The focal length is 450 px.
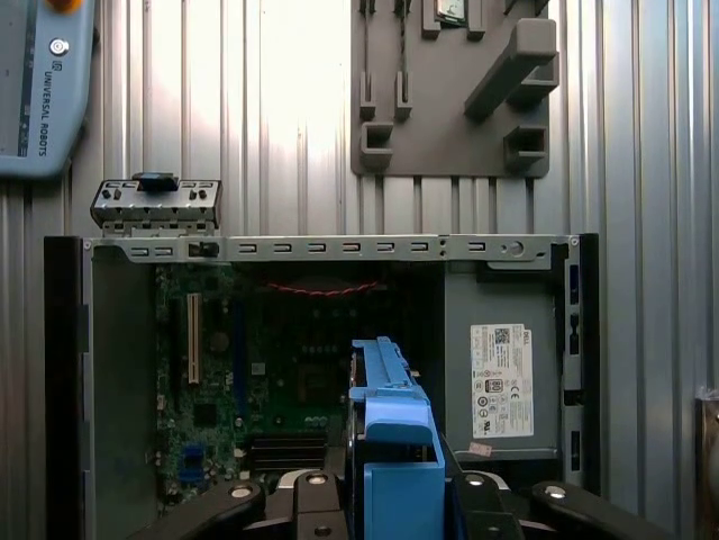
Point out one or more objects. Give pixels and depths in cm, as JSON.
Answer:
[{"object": "white label", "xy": [500, 384], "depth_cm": 30.5}]

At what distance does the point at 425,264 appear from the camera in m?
0.37

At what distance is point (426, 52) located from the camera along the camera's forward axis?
459 millimetres

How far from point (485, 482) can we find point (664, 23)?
1.894 ft

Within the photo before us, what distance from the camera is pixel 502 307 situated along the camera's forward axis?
306mm

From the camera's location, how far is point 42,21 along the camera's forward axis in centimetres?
41.7

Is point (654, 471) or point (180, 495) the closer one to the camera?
point (180, 495)

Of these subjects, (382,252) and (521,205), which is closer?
(382,252)

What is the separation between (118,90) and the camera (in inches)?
17.87

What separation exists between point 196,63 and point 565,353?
44.2cm

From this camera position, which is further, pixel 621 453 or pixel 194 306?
pixel 621 453

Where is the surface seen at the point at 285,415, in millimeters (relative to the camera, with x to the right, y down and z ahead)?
(-73, 138, 440)

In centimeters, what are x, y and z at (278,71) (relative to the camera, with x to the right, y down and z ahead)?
(-8.5, -21.3, 46.1)

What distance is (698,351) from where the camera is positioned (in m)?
0.47

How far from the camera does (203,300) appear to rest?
434 mm

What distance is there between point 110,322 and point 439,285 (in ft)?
0.80

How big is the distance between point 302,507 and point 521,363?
0.24 metres

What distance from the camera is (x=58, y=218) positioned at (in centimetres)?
45.0
